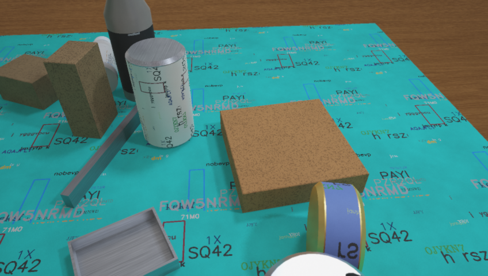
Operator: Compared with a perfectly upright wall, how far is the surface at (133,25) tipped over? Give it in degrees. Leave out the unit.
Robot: 0
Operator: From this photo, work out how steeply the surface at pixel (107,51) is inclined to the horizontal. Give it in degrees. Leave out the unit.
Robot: 37
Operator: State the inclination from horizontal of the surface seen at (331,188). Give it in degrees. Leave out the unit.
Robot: 20
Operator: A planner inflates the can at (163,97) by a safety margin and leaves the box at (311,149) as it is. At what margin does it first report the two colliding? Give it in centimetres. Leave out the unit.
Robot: 3.5
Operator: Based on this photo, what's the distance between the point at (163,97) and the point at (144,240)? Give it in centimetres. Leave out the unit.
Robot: 15.3
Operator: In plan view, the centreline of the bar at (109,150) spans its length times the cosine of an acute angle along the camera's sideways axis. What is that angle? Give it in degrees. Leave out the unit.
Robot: 76
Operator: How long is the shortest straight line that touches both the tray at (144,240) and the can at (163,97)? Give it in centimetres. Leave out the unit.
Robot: 10.1
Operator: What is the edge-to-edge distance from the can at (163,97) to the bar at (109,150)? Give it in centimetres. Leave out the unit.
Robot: 1.5
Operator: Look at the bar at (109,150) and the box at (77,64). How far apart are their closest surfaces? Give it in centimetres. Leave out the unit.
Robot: 2.5
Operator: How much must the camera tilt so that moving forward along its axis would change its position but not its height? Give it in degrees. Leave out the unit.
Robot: 41
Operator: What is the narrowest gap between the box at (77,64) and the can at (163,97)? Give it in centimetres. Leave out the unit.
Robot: 5.2
